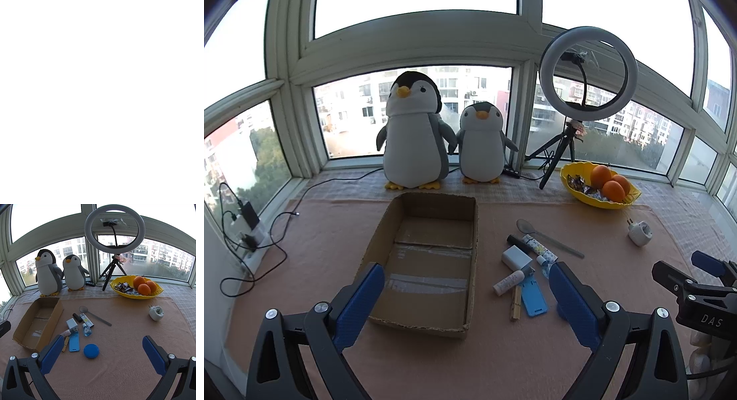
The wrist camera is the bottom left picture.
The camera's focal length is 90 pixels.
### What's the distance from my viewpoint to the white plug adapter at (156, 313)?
12.4 inches

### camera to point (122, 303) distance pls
17.3 inches

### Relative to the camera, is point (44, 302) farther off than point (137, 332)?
yes

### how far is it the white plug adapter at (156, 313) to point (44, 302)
21.2 inches

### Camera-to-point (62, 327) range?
14.0 inches

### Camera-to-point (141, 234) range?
11.3 inches

